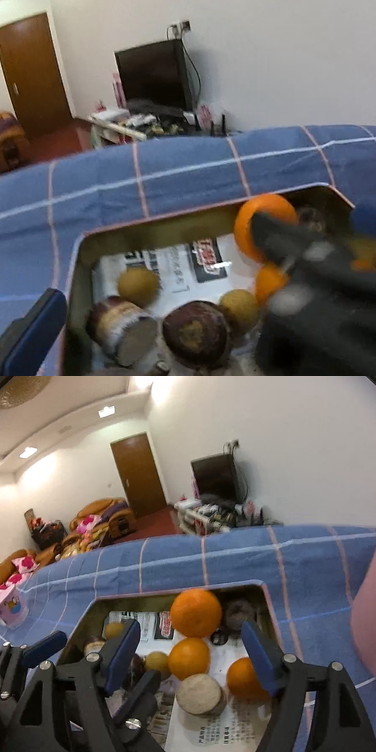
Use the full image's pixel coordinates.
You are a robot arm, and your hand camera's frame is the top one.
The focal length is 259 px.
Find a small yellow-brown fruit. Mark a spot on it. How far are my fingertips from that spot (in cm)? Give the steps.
Where the fingertips would meet: pixel (171, 285), depth ≈ 13.1 cm
Small yellow-brown fruit: pixel (138, 284), depth ≈ 16.2 cm
Forward = object depth - fingertip depth = 16.2 - 13.1 = 3.1 cm
Right of the fingertips ≈ -2.1 cm
Down from the fingertips ≈ 0.8 cm
Straight-line distance = √(forward² + right² + down²) = √(3.1² + (-2.1)² + 0.8²) = 3.8 cm
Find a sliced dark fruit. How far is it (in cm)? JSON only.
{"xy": [122, 337], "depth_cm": 12.5}
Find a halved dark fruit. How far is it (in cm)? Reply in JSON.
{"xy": [195, 333], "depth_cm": 12.7}
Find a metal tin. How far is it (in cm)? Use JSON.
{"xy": [78, 266], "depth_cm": 16.2}
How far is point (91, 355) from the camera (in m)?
0.141
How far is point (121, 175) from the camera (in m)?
0.229
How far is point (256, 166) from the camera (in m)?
0.220
